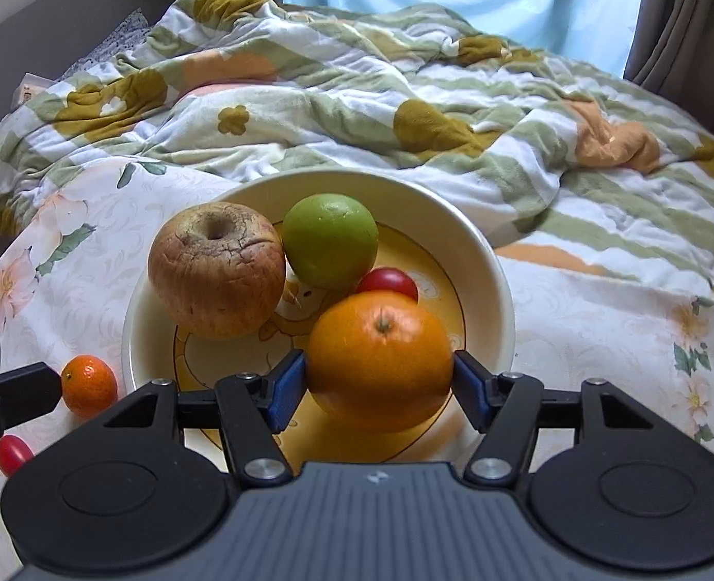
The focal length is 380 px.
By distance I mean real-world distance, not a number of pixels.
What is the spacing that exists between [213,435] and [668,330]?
0.888 feet

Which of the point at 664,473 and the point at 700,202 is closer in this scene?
the point at 664,473

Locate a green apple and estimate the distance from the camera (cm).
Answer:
(331, 246), 18.1 cm

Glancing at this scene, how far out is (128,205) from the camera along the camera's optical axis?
28.0cm

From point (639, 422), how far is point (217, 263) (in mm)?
157

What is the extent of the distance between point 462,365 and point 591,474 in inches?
2.68

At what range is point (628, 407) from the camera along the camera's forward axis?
0.070 metres

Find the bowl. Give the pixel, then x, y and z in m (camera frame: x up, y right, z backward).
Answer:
[495,279], at (0.005, 0.066, -0.177)

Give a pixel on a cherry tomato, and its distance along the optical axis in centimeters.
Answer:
(388, 282), 18.6 centimeters

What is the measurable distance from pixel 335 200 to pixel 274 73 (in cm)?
68.2

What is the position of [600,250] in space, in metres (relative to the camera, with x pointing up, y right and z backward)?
(0.049, 0.318, -0.430)

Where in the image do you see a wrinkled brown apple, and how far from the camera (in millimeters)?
(216,271), 155 millimeters

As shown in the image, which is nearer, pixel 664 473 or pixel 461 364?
pixel 664 473

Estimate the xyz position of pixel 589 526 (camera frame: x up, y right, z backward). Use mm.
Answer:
(-34, 32, -39)

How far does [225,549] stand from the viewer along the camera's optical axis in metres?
0.041

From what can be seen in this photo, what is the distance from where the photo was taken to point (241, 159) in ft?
1.938

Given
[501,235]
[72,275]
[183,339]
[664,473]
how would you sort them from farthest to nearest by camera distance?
[501,235], [72,275], [183,339], [664,473]

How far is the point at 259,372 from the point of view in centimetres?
19.0

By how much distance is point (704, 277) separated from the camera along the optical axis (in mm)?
370

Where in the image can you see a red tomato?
[13, 455]

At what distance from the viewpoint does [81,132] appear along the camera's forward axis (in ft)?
2.240

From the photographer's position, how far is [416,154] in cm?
55.7
